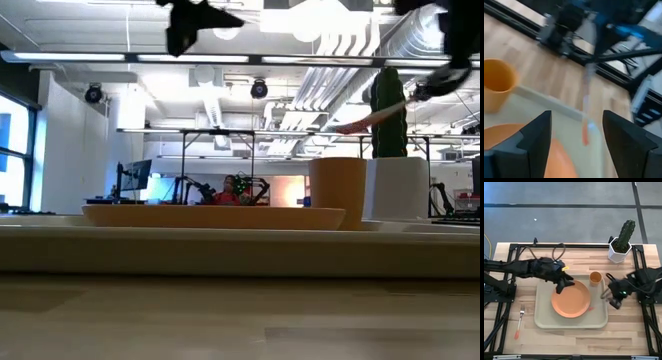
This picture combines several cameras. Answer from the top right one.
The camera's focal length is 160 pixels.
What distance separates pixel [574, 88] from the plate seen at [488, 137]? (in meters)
0.301 meters.
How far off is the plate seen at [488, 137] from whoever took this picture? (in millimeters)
293 millimeters.
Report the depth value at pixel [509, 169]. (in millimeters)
41 millimeters.
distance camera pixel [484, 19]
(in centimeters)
50.3 centimeters.
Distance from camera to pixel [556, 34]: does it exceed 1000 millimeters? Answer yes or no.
No.
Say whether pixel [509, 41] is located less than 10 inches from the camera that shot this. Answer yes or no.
No.
